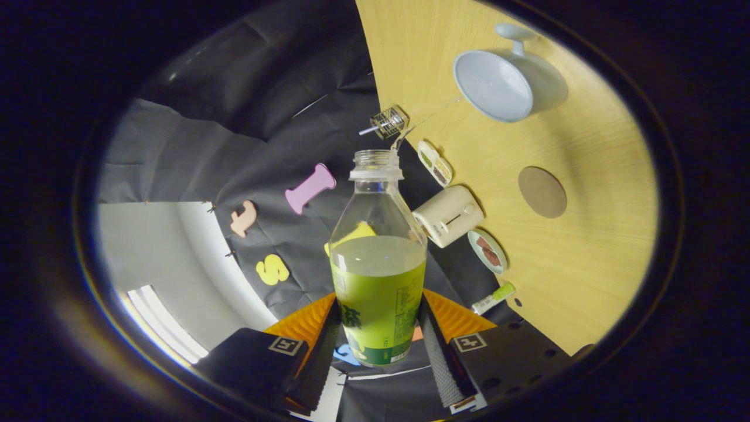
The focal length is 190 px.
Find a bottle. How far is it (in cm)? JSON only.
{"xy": [378, 239], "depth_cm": 9.5}
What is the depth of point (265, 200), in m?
0.92
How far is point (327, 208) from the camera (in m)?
0.88
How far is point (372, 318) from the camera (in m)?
0.10
